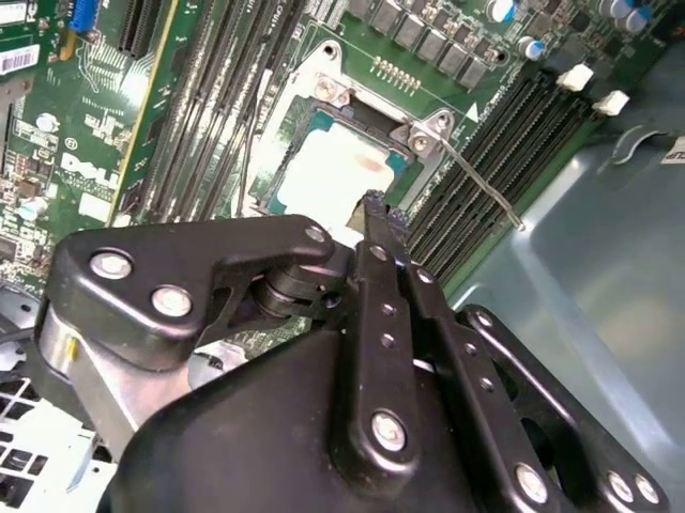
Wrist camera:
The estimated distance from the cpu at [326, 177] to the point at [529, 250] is 10.2 cm.
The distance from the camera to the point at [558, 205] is 19.9 cm.
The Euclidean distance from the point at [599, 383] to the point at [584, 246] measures 5.9 cm.
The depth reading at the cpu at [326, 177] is 18.8 cm.
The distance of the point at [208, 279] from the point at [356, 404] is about 3.6 cm.
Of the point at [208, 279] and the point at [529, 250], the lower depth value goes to the point at [208, 279].
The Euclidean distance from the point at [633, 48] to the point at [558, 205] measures 6.9 cm.
